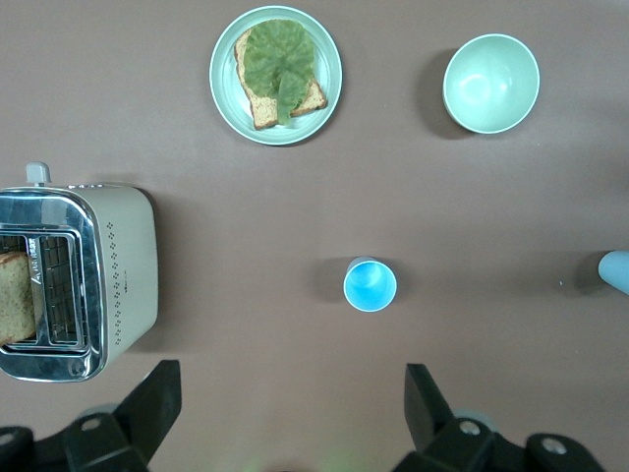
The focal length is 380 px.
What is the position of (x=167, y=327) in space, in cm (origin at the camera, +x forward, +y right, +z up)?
(66.2, -26.2, -15.3)

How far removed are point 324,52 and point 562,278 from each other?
53.5 cm

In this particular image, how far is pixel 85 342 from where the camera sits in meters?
0.480

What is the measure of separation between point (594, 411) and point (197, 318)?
72.3 cm

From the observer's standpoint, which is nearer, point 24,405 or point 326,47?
point 326,47

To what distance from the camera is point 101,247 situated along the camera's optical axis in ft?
1.531

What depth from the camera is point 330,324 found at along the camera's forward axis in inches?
25.84

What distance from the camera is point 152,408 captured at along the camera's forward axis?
0.127 m

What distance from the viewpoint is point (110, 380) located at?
0.680 m

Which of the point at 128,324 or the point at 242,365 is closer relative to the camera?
the point at 128,324

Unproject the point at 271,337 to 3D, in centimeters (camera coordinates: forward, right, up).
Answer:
(66.2, -8.0, -16.9)

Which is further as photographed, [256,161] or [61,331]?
[256,161]

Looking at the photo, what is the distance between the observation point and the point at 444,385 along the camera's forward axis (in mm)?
671

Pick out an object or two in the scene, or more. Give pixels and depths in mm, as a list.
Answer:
- toast plate (276, 76): 560 mm
- toaster (79, 280): 464 mm
- pale green bowl (490, 83): 572 mm

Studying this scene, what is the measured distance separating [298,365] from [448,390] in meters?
0.271

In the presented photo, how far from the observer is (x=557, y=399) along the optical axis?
0.672 meters

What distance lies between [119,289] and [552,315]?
685 millimetres

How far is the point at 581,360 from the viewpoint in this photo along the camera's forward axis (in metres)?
0.659
